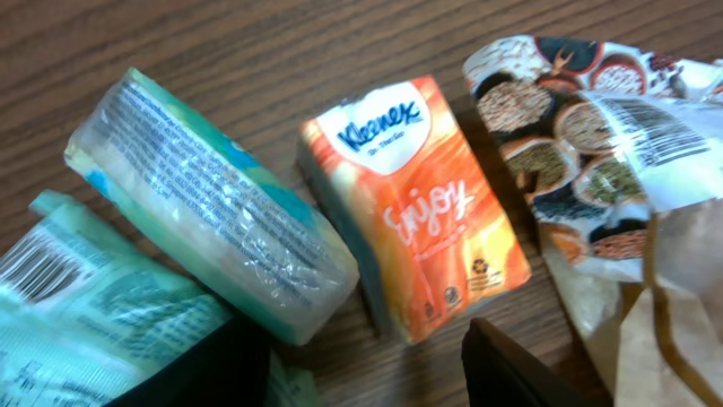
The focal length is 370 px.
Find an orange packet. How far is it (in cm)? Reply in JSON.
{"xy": [388, 159], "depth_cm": 10.9}
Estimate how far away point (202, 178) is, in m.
0.081
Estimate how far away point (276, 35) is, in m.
0.145
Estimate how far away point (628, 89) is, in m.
0.116
